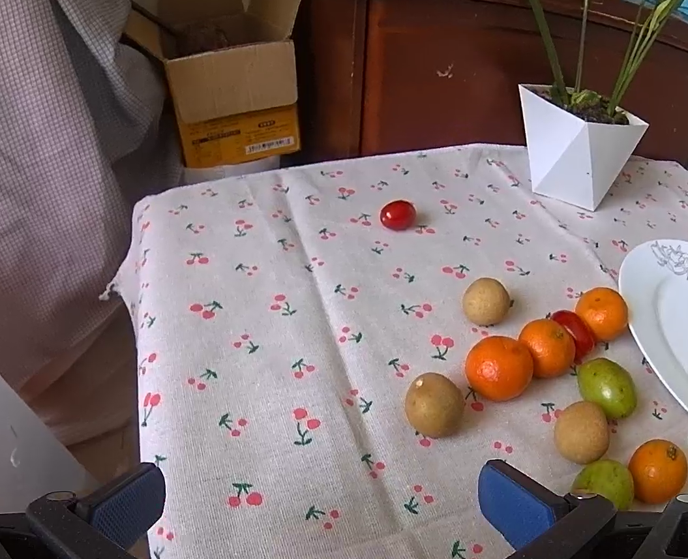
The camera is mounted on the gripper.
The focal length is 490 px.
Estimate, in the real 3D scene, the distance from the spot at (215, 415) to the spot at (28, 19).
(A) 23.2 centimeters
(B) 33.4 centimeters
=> (B) 33.4 centimeters
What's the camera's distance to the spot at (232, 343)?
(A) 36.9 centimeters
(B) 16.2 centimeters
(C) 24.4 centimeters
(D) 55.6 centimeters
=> (C) 24.4 centimeters
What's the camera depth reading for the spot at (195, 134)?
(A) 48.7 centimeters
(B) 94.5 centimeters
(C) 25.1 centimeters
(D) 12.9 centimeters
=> (A) 48.7 centimeters
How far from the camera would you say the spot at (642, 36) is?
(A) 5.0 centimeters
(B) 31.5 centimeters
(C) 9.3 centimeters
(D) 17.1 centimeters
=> (B) 31.5 centimeters
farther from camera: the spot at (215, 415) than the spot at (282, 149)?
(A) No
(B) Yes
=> (A) No
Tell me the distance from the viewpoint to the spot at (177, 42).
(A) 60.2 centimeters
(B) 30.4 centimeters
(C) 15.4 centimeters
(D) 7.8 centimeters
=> (A) 60.2 centimeters
